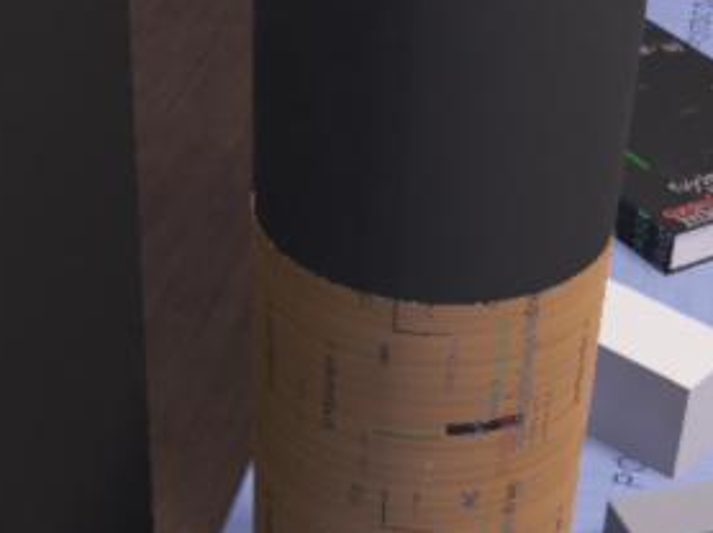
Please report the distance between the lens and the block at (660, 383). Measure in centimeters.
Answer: 56.6
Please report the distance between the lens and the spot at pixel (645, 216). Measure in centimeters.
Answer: 68.8
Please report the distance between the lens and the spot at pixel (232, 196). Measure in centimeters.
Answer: 232.0
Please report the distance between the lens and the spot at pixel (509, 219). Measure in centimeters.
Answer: 37.7
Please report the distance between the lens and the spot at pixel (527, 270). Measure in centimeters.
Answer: 38.7
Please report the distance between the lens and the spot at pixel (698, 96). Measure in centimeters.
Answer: 77.6
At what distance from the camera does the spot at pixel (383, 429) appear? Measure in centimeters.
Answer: 40.8
